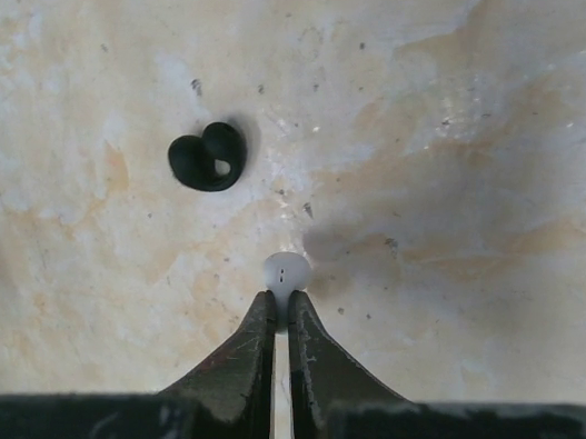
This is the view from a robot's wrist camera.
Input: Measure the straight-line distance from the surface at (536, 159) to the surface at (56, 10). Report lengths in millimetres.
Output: 178
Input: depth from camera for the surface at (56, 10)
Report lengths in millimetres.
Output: 187
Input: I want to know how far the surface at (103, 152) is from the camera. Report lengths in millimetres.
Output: 199
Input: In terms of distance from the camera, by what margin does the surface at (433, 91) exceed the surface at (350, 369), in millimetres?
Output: 42
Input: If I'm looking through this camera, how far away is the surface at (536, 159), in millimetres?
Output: 121
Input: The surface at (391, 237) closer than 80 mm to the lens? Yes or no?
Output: no
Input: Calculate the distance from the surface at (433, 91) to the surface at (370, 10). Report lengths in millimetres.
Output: 28
